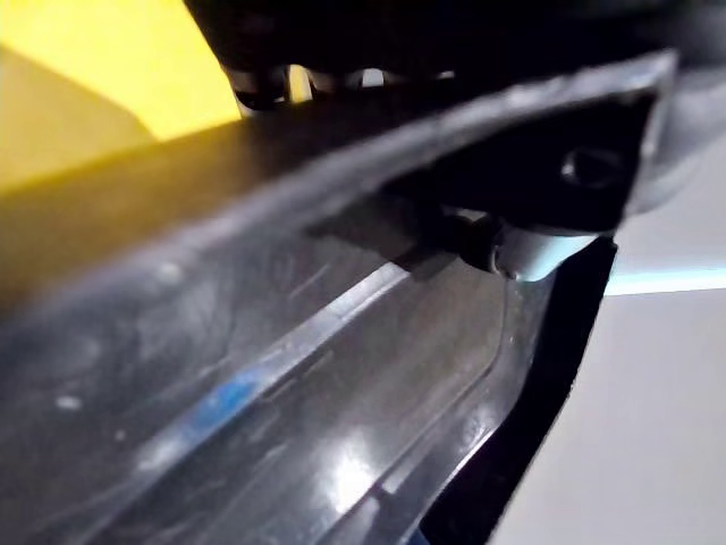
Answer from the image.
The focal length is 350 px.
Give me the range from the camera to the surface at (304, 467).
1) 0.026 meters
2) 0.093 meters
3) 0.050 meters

2

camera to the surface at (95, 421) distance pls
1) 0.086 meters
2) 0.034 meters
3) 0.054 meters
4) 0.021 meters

3

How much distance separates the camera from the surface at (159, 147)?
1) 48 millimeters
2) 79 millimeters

2

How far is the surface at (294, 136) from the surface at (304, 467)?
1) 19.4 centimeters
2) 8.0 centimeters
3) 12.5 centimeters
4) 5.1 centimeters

2

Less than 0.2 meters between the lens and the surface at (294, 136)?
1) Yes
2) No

1

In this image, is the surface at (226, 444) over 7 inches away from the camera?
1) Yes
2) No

2

